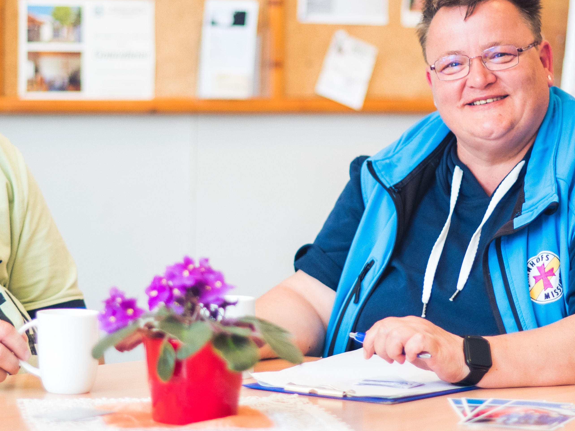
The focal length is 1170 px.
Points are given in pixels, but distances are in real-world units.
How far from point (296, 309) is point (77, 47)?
1.25 m

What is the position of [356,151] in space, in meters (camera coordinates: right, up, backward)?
(0.19, 0.17, -3.21)

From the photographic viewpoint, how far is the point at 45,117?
2.95 m

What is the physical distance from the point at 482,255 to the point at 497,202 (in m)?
0.10

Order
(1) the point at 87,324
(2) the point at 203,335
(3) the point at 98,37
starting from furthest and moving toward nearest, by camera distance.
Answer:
(3) the point at 98,37
(1) the point at 87,324
(2) the point at 203,335

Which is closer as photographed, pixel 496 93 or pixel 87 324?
pixel 87 324

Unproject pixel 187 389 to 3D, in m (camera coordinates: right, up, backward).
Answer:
(-0.11, -0.18, -1.23)

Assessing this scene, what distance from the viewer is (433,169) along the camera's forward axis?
6.63ft

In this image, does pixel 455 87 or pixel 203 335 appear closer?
pixel 203 335

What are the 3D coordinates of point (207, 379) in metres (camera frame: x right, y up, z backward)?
(-0.08, -0.17, -1.24)

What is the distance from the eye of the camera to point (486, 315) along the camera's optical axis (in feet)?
5.95

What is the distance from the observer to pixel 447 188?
6.56ft

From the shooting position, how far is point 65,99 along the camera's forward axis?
2.95 metres

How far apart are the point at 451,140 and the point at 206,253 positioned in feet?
3.91

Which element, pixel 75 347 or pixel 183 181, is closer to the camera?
pixel 75 347

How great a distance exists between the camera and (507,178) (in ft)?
6.23

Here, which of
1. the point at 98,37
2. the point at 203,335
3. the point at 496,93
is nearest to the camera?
the point at 203,335

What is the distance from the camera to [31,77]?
293 centimetres

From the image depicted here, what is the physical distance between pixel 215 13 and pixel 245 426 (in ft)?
6.43

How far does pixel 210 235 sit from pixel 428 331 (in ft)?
5.36

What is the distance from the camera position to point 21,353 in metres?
1.43

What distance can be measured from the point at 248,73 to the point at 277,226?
0.42 metres

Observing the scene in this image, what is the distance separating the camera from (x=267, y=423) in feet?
4.08
